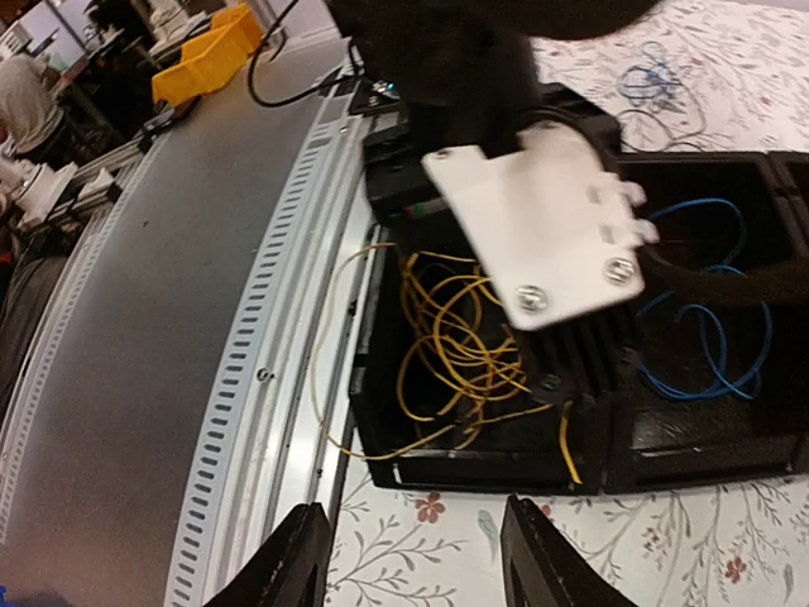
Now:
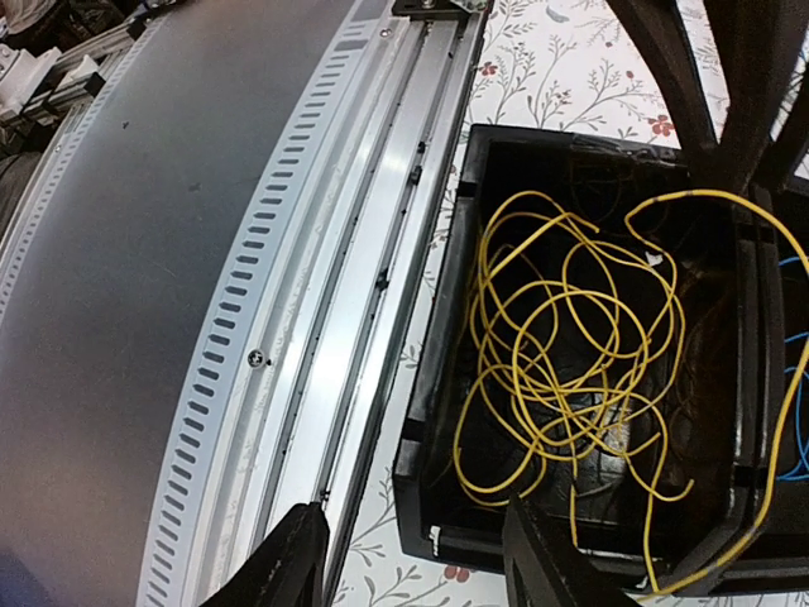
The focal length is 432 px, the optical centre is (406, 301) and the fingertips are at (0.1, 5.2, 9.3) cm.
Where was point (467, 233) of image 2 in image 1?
[387, 250]
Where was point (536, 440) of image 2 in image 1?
[466, 387]
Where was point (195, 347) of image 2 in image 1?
[215, 377]
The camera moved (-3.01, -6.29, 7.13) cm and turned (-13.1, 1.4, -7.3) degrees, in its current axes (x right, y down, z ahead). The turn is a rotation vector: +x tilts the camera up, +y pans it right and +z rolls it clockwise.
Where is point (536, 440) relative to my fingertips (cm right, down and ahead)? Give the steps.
In image 1: (466, 387)
Lens distortion: small
With the camera's turn undone = (466, 387) rotated by (13.1, -1.4, 7.3) degrees = (449, 293)
Parallax in y = 293 - 440 = -147 px
Pixels from centre = 293 - 301 = -8 px
Depth = (focal length * move down - pixels from centre * move ahead) / parallax = (432 * (-6.29) - (-8) * 7.13) / (-147) = (-2717.28 - (-57.04)) / (-147) = -2660.24 / (-147) = 18.1 cm
Right of the camera ≈ 5.8 cm
Down from the camera ≈ 6.3 cm
Offset = (right, down, depth) - fingertips = (5.8, 6.3, 18.1) - (0.1, 5.2, 9.3) = (5.7, 1.1, 8.8) cm
Between the fingers? no
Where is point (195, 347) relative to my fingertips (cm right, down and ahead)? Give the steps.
In image 1: (215, 377)
Lens distortion: significant, but it mostly cancels in the depth
With the camera's turn undone = (215, 377) rotated by (13.1, -1.4, 7.3) degrees = (202, 252)
Parallax in y = 252 - 347 = -95 px
Pixels from centre = 252 - 301 = -49 px
Depth = (focal length * move down - pixels from centre * move ahead) / parallax = (432 * (-6.29) - (-49) * 7.13) / (-95) = (-2717.28 - (-349.37)) / (-95) = -2367.91 / (-95) = 24.9 cm
Right of the camera ≈ -13.3 cm
Down from the camera ≈ 2.9 cm
Offset = (right, down, depth) - fingertips = (-13.3, 2.9, 24.9) - (0.1, 5.2, 9.3) = (-13.4, -2.3, 15.6) cm
Between the fingers? no
